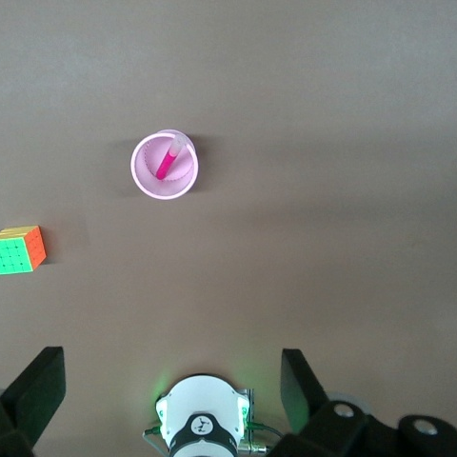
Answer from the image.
offset from gripper axis to the cup (cm)	left: 7, then up: 11
the marker side relative to gripper (left/right)	left
the marker vertical displacement from end effector boresight, wrist camera (cm)	up: 13
